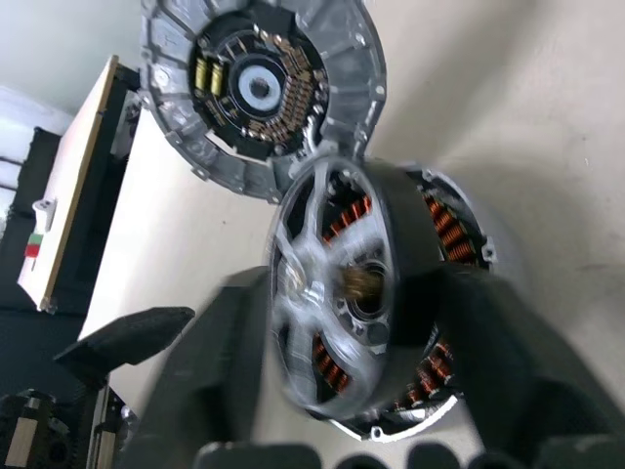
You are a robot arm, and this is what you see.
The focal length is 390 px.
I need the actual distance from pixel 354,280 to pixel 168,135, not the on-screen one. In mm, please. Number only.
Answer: 105
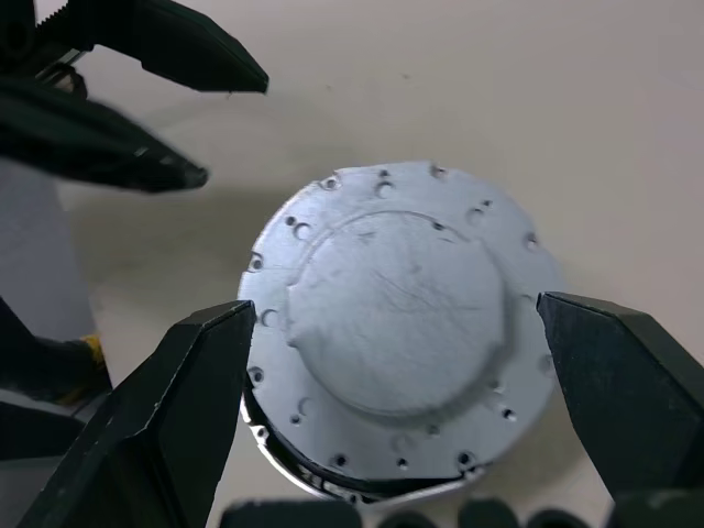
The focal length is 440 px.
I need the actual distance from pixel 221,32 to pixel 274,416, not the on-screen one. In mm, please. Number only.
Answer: 141
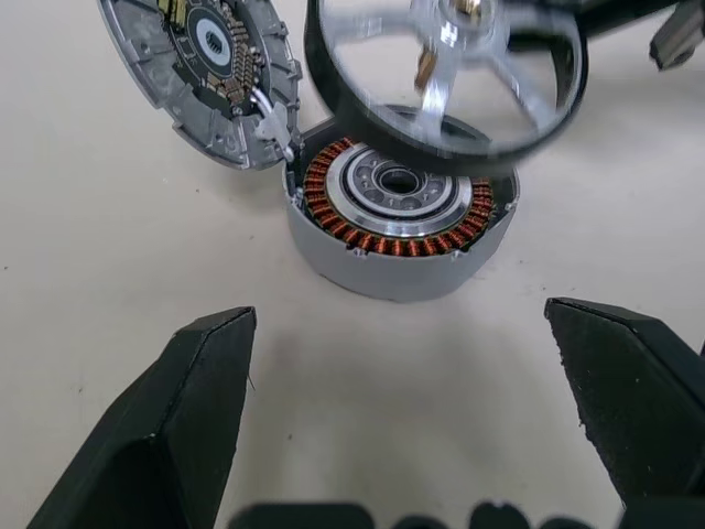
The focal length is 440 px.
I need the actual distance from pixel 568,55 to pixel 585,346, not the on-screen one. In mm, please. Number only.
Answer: 87
